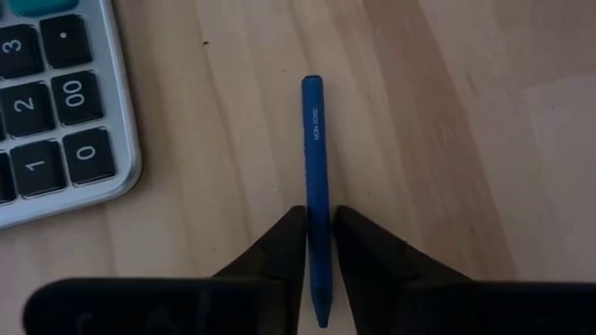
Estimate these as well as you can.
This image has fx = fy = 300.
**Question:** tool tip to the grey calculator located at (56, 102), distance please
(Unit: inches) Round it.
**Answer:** 4 in.

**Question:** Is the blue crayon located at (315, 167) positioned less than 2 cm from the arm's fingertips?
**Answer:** No.

